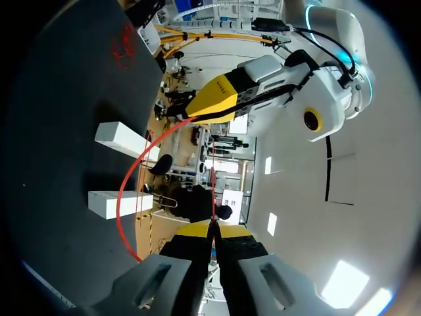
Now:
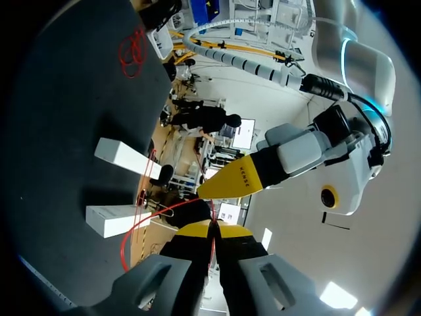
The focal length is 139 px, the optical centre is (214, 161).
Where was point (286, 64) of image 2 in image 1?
[273, 47]
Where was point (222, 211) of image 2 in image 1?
[225, 198]
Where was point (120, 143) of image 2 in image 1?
[119, 124]
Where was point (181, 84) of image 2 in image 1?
[172, 77]
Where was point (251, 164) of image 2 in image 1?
[226, 80]
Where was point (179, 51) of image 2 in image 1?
[166, 45]
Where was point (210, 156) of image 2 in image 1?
[208, 144]
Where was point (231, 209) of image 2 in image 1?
[234, 195]
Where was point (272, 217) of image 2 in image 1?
[276, 202]
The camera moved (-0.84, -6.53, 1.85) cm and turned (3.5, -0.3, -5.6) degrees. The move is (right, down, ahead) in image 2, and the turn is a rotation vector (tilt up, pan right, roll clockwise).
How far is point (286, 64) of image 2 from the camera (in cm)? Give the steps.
Match in image 1: (273, 47)
Lens distortion: too large to triangulate
Estimated depth ~ 120.6 cm
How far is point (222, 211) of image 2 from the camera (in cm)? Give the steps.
Match in image 1: (225, 198)
Lens distortion: small
Corrected for the turn = (225, 198) rotated by (-3.5, 0.3, 5.6) degrees = (222, 208)
Disparity in y = 208 - 211 = -3 px, too small to triangulate
Estimated depth ~ 224.5 cm
